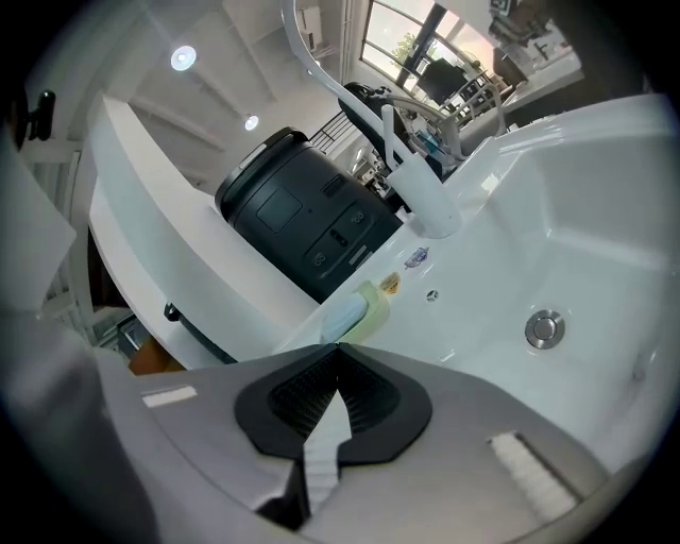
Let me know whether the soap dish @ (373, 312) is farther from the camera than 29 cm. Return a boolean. false
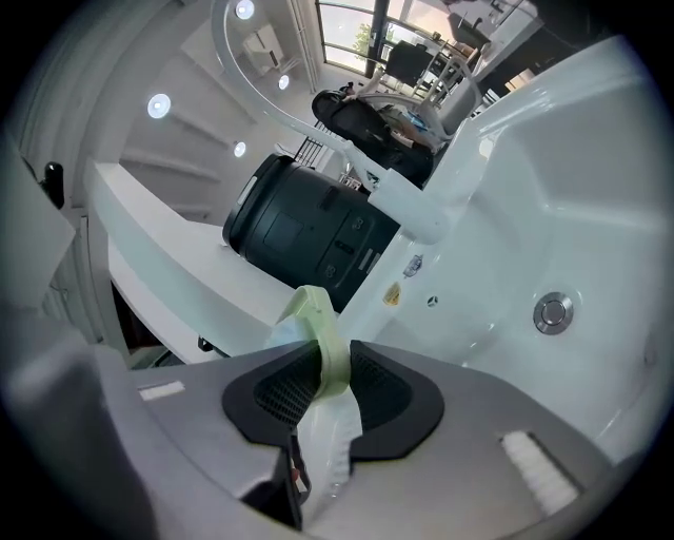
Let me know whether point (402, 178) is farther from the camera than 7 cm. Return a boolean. true
